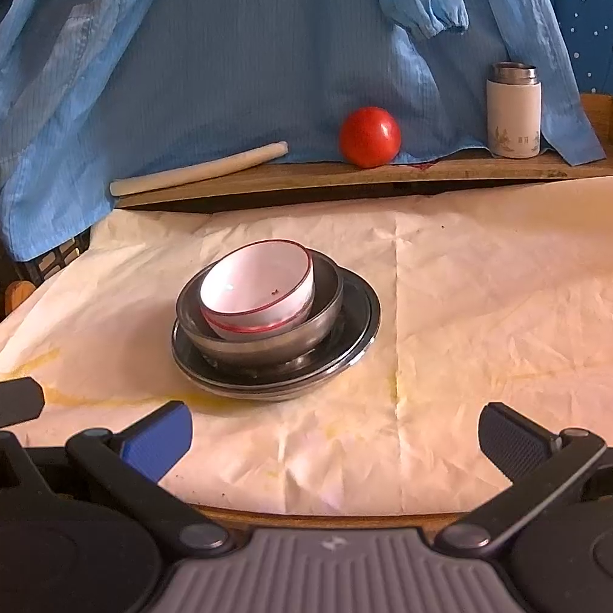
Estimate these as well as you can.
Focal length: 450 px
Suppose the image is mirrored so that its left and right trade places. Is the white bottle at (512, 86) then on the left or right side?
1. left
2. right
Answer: 1
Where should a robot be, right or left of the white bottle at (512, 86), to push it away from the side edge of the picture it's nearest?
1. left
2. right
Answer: 2
